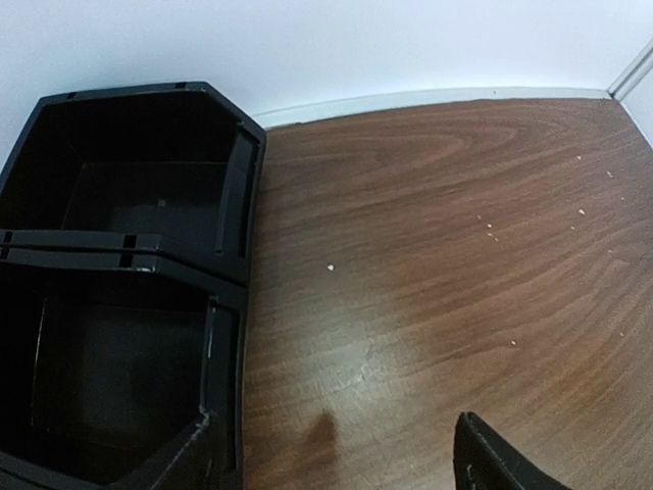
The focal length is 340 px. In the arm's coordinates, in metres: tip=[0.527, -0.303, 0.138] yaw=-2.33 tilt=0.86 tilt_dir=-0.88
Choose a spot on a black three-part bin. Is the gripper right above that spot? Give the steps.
Black three-part bin: at (130, 184)
Spot straight below the gripper: (311, 417)
Error right in the image ≈ -0.156 m
Error up in the image ≈ 0.162 m
Image right, in the arm's axes = (cos(yaw), sin(yaw)) = (cos(-2.33), sin(-2.33)) = (-0.688, -0.725)
Image up, in the arm's axes = (-sin(yaw), cos(yaw)) = (0.725, -0.688)
Move = error right × image right + error up × image up = -0.156 × (-0.688, -0.725) + 0.162 × (0.725, -0.688) = (0.225, 0.002) m
New position = tip + move = (0.527, -0.303) + (0.225, 0.002) = (0.752, -0.301) m
Distance to move = √(0.225² + 0.002²) = 0.225 m
Lined up (within 0.02 m)? 0.225 ≥ 0.02, so no
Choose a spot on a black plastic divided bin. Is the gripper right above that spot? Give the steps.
Black plastic divided bin: at (148, 168)
Spot straight below the gripper: (311, 417)
Error right in the image ≈ -0.143 m
Error up in the image ≈ 0.177 m
Image right, in the arm's axes = (cos(yaw), sin(yaw)) = (cos(-2.33), sin(-2.33)) = (-0.688, -0.725)
Image up, in the arm's axes = (-sin(yaw), cos(yaw)) = (0.725, -0.688)
Move = error right × image right + error up × image up = -0.143 × (-0.688, -0.725) + 0.177 × (0.725, -0.688) = (0.227, -0.018) m
New position = tip + move = (0.527, -0.303) + (0.227, -0.018) = (0.754, -0.321) m
Distance to move = √(0.227² + (-0.018)²) = 0.228 m
Lined up (within 0.02 m)? 0.228 ≥ 0.02, so no
